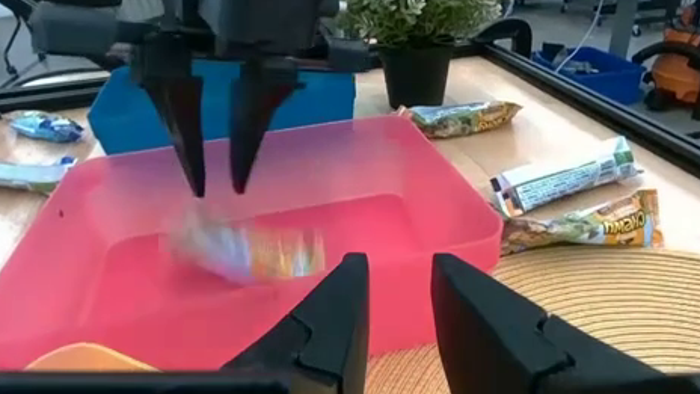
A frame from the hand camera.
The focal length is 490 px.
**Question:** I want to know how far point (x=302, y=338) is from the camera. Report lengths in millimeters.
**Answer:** The distance between the lens and point (x=302, y=338) is 66 millimeters.

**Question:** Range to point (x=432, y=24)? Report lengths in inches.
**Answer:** The z-distance from the camera to point (x=432, y=24) is 19.3 inches.

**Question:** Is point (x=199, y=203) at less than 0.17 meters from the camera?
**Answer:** No.

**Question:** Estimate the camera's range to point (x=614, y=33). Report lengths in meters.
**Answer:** The camera sees point (x=614, y=33) at a depth of 3.190 meters.

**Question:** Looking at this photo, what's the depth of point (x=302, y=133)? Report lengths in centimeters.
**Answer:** The camera sees point (x=302, y=133) at a depth of 38.2 centimeters.

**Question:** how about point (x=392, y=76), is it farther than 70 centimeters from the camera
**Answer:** No.

